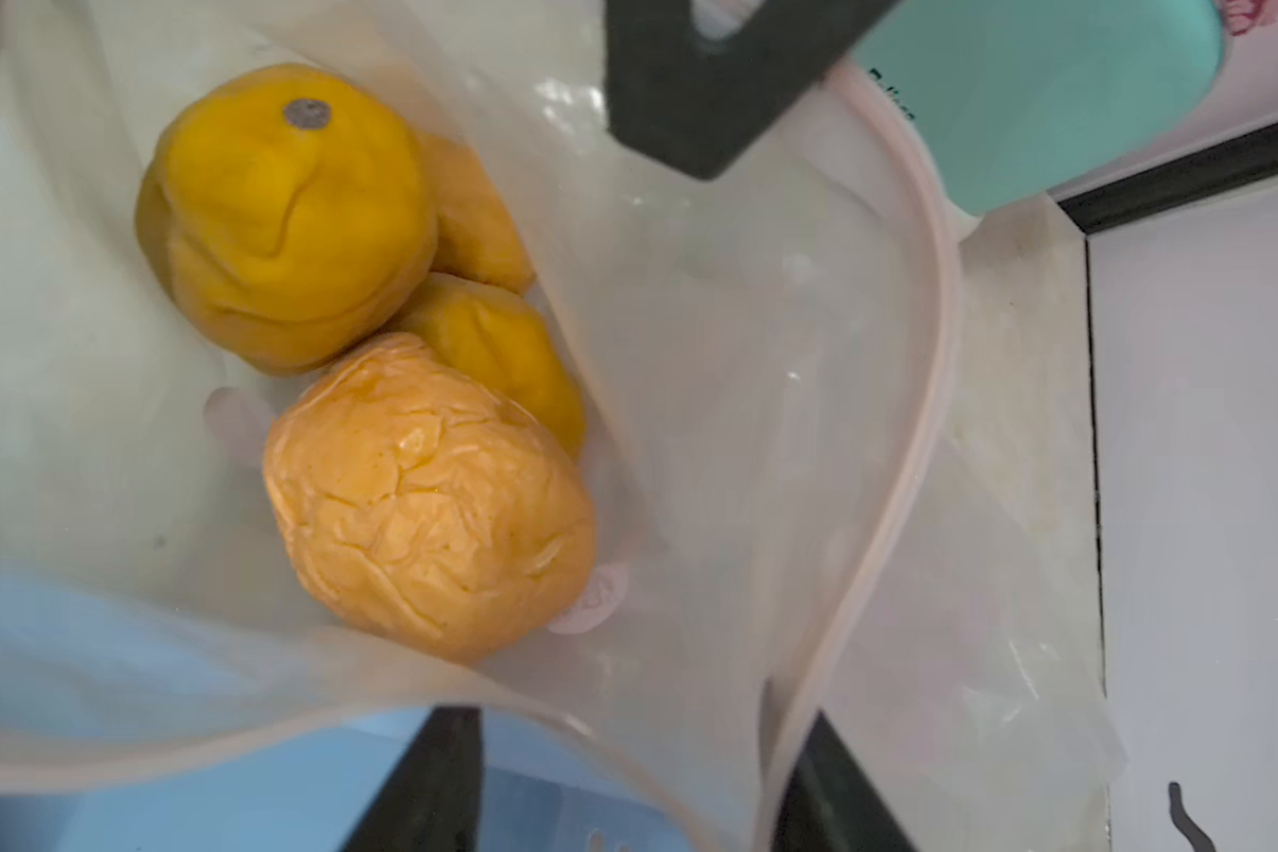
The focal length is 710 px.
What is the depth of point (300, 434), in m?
0.167
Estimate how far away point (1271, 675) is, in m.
0.474
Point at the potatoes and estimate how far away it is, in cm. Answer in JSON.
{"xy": [429, 499], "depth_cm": 15.9}
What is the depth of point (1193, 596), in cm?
52.3
